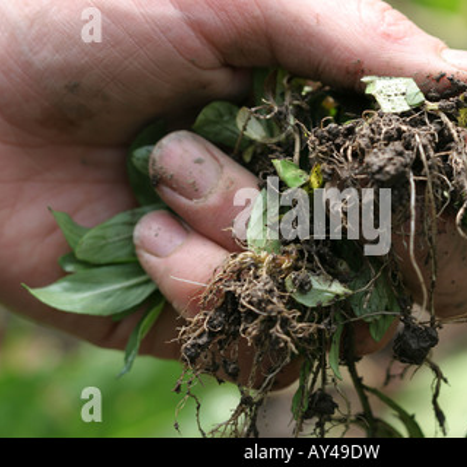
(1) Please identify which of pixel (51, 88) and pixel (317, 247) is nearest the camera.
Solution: Pixel (317, 247)
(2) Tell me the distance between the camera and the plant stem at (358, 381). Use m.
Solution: 0.240 m
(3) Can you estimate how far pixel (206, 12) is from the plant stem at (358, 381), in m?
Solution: 0.105 m
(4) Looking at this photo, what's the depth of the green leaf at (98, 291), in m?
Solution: 0.254 m
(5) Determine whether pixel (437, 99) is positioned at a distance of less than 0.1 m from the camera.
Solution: No
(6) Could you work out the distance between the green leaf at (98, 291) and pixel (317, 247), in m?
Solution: 0.070 m
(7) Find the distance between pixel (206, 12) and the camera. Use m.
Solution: 0.242 m
